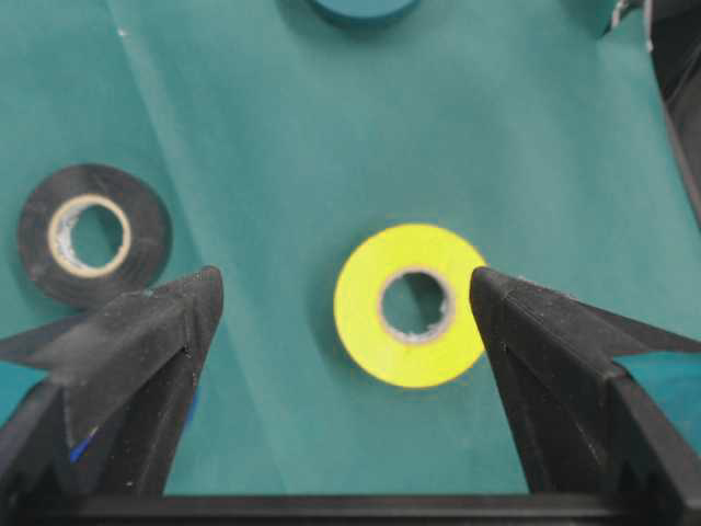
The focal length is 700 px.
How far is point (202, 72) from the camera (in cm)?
34.1
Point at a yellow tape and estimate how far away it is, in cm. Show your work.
Pixel: (405, 361)
Endpoints: (406, 386), (411, 225)
Span in pixels = √((411 − 406)² + (386 − 225)²) = 161 px
Actual span ≈ 7.5 cm
Depth = focal length × actual span / span in pixels = 700 × 7.5 / 161 = 32.6 cm
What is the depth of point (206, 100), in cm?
34.1
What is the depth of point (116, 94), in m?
0.34
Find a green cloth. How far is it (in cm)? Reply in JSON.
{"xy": [290, 136], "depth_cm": 34.2}
